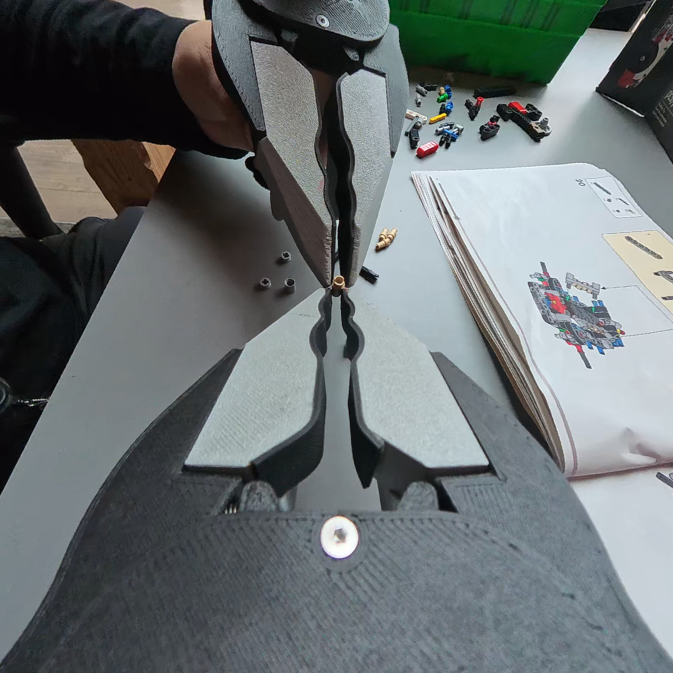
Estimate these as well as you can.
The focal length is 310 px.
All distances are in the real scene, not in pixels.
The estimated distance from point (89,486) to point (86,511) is 0.01 meters.
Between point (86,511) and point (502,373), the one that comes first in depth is point (86,511).
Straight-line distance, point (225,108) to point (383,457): 0.22 meters.
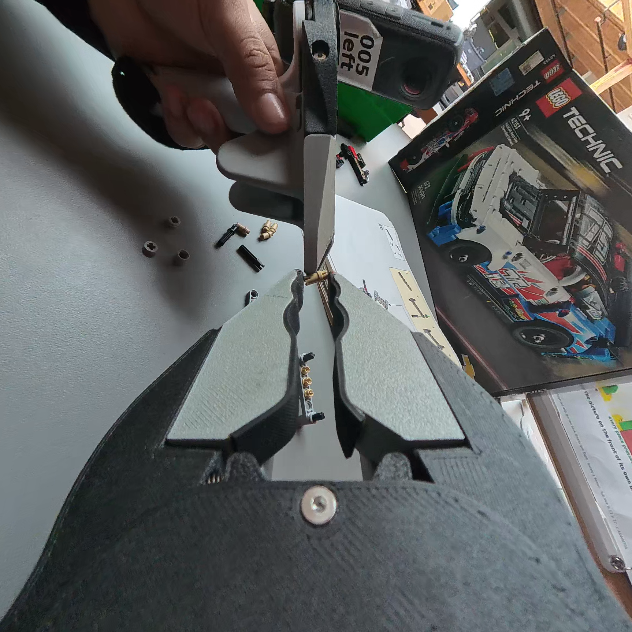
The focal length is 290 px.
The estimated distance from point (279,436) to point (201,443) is 0.02 meters.
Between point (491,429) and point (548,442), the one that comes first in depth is point (491,429).
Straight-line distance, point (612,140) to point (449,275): 0.23 meters.
